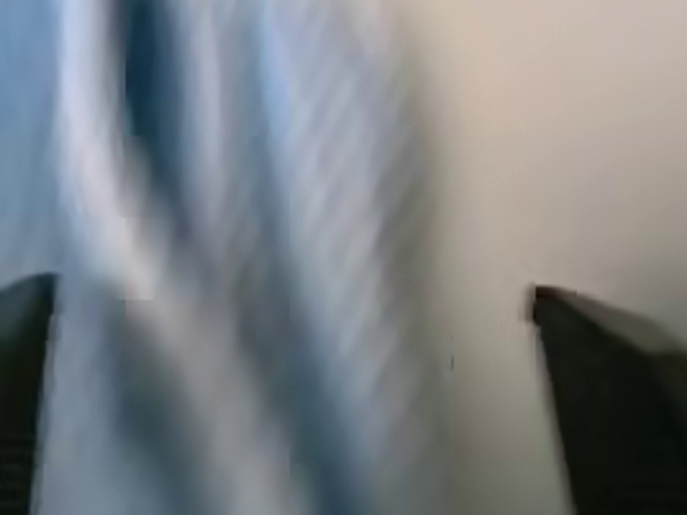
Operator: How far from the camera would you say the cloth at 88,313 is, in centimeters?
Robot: 19.7 cm
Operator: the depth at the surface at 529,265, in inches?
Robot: 8.0 in
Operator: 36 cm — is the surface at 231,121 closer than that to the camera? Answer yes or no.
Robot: yes
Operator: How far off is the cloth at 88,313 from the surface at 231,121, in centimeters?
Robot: 4.8 cm
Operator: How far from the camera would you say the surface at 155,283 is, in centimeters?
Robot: 19.2 cm
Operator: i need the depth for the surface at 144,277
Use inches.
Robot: 7.6 in
